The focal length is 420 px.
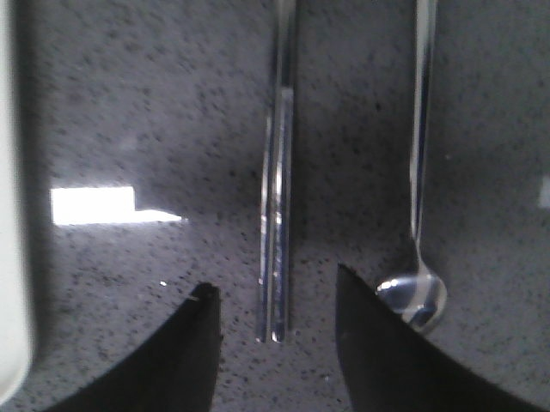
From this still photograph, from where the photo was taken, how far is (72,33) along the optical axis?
0.161 metres

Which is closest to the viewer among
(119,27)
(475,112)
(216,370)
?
(216,370)

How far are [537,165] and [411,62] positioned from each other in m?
0.075

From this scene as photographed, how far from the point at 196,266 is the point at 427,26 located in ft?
0.456

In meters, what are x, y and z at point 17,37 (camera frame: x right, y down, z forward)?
(-0.095, -0.059, 0.158)

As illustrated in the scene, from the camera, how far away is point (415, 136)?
0.182 meters

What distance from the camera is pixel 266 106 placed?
0.173 metres

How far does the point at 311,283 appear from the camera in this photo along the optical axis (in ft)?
0.630

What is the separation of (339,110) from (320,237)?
5.6 centimetres

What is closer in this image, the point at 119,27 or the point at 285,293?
the point at 119,27

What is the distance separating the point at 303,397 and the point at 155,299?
0.086 m

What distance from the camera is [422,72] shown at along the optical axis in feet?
0.579

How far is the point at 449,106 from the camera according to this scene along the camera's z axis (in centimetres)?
18.1

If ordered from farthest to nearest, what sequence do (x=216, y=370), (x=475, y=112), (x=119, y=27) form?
1. (x=475, y=112)
2. (x=119, y=27)
3. (x=216, y=370)

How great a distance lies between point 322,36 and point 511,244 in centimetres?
12.8

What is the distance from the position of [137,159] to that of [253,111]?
0.167 feet

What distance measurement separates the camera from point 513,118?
0.607 feet

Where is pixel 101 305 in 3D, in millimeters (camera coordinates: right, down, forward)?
(-74, 48, 184)

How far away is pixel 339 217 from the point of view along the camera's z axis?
18.7 centimetres

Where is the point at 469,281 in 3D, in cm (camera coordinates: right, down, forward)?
(9.2, 4.0, 19.9)

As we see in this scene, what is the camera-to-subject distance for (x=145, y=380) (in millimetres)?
70

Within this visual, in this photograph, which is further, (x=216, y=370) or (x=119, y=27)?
(x=119, y=27)

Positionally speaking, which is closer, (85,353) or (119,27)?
(119,27)
